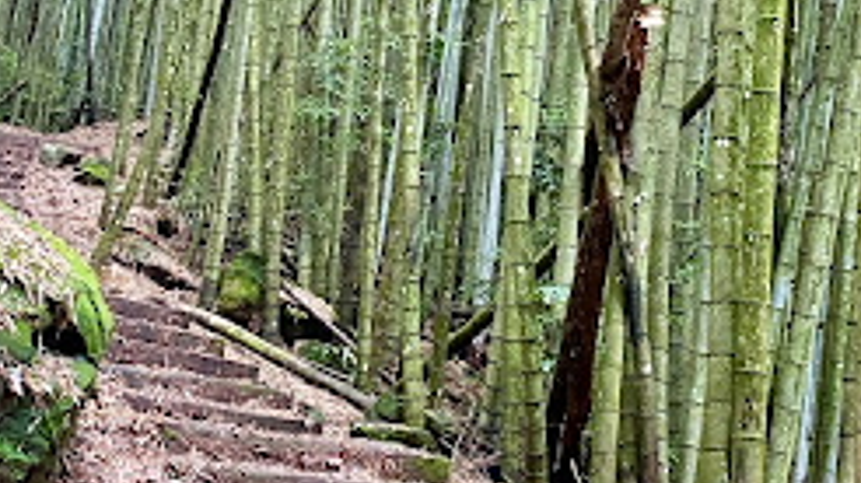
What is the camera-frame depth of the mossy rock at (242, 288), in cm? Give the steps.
Edge pixels: (248, 252), (239, 324)
True span across the line of sight ≈ 28.0 cm
Span in pixels = √((248 - 239)² + (324 - 252)²) = 73 px
Focal length ≈ 1350 px
Depth = focal length · true span / span in pixels = 1350 · 28.0 / 73 = 517.8 cm
